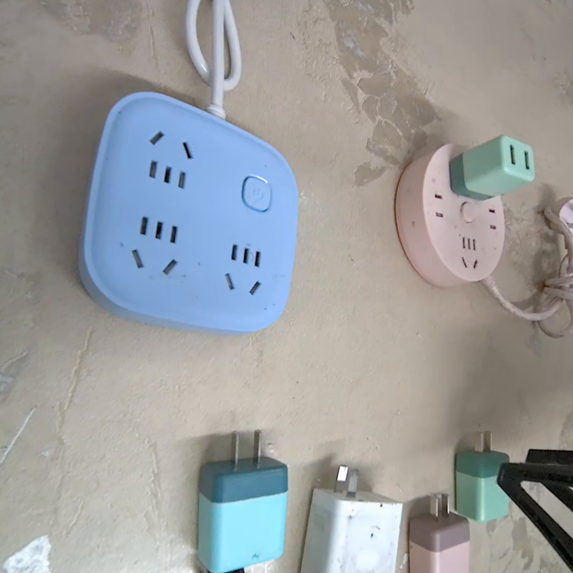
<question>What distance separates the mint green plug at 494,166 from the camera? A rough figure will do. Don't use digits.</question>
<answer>Thirty-one centimetres</answer>
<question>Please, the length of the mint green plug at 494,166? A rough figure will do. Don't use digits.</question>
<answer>Six centimetres</answer>
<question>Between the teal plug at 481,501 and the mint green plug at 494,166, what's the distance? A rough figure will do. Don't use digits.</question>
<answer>Twenty-four centimetres</answer>
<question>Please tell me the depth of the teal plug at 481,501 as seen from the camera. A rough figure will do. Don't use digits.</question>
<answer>Thirty-three centimetres</answer>
